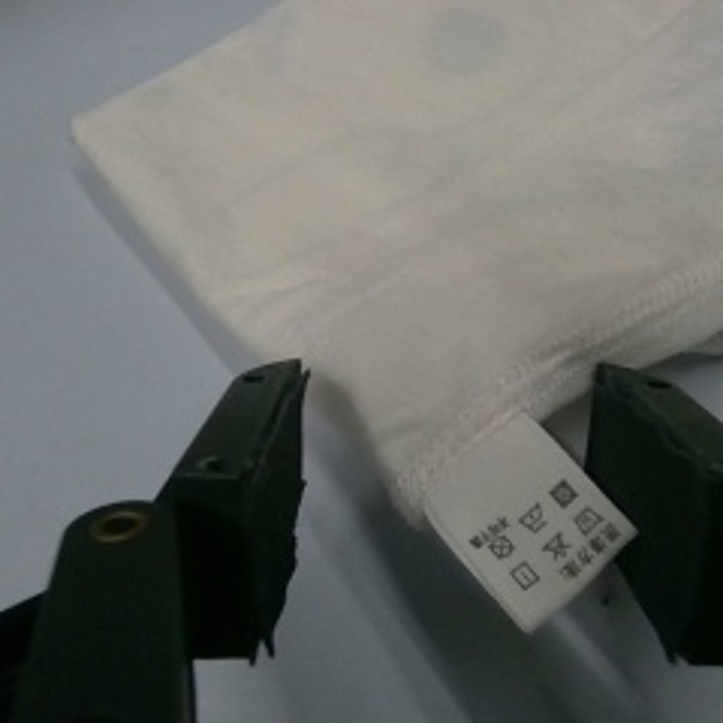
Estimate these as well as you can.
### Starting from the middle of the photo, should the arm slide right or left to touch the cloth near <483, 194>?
Right.

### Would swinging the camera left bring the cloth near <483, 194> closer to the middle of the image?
No.

